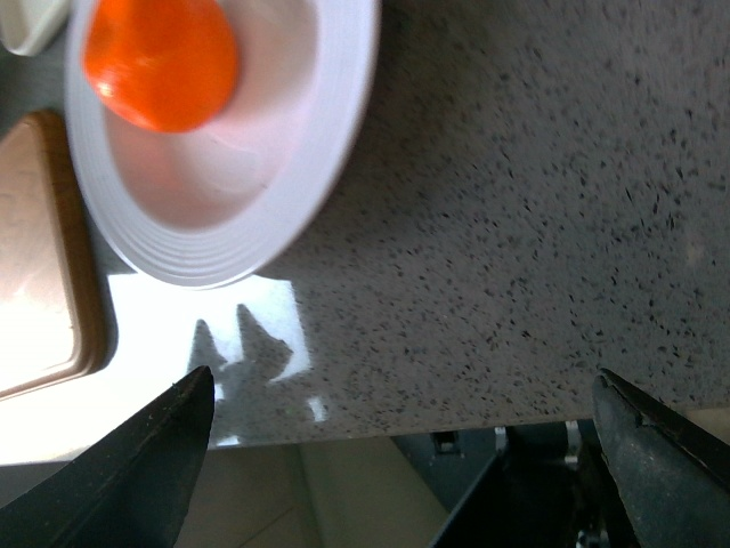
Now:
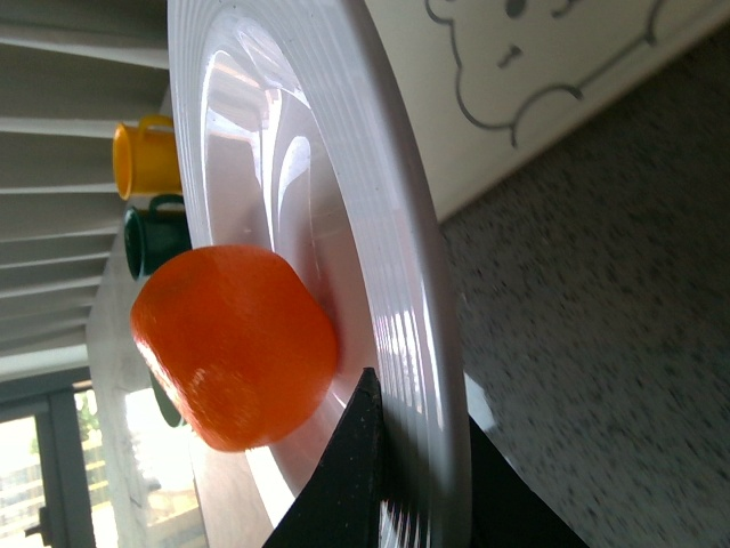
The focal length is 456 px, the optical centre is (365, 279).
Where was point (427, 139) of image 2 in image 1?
out of view
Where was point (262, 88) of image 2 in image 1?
out of view
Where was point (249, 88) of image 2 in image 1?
out of view
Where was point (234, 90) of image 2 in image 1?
out of view
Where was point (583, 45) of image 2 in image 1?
out of view
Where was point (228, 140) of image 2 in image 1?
out of view
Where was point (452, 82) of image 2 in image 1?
out of view
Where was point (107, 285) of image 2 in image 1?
out of view
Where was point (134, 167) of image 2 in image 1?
out of view
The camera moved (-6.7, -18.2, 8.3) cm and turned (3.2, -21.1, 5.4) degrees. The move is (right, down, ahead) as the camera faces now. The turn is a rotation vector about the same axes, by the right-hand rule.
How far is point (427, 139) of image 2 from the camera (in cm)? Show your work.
Same point in image 1: out of view, so can't triangulate
Depth: about 21.8 cm
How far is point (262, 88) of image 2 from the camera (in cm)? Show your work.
Same point in image 1: out of view, so can't triangulate
Depth: about 15.3 cm
